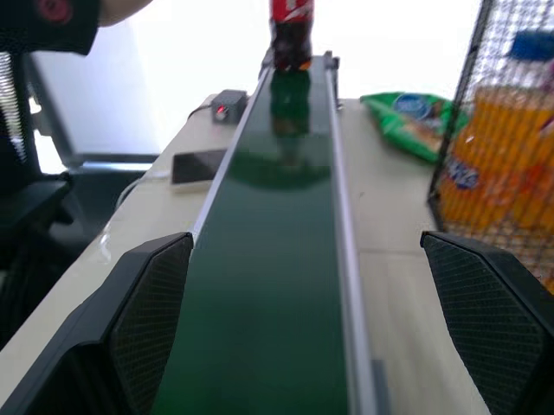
Which is farther out, pixel <498, 316> or pixel <253, 98>? Pixel <253, 98>.
Which has more distance from the camera: pixel <406, 145> or pixel <14, 125>? Pixel <14, 125>.
What's the camera depth reading for pixel <349, 376>? Roughly is fine. 13cm.
Tell me the distance from the camera to pixel <483, 15>. Roughly is fine. 25cm.
Tell me the distance from the camera to pixel <138, 284>. Roughly is fine. 7cm.
